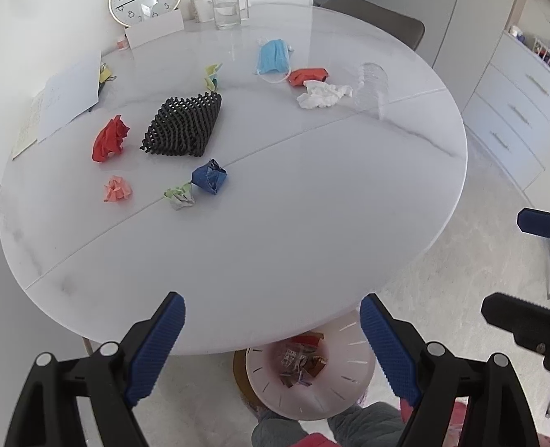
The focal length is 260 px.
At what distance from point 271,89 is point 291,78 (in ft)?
0.155

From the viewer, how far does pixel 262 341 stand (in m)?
0.240

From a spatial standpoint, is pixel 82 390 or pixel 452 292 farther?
pixel 452 292

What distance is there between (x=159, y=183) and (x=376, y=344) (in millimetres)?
330

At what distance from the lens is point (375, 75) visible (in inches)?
18.44

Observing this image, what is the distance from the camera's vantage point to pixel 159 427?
71.3cm

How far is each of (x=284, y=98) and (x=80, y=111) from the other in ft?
1.561

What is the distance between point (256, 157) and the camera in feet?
1.138

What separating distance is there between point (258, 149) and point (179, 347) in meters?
0.276

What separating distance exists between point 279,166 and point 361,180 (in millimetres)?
113

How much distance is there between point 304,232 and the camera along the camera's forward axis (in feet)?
0.967

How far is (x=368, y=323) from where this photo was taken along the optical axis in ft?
0.332

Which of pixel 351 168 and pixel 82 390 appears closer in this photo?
pixel 82 390

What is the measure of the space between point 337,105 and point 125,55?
2.234 feet

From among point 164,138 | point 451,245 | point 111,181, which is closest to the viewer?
point 111,181

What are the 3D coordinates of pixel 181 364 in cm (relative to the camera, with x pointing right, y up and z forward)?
(-37.1, -55.3, 84.8)

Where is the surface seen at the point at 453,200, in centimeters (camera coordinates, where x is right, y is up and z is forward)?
(27.3, 3.8, 32.1)

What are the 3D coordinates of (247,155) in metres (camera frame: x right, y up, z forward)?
(-0.039, 0.096, 0.349)

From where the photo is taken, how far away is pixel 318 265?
0.277m

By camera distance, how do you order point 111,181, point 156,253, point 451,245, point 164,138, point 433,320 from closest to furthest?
point 156,253, point 111,181, point 164,138, point 433,320, point 451,245

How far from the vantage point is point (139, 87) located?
1.497 feet

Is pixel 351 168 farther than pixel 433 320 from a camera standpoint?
No

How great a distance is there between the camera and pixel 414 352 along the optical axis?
69 mm
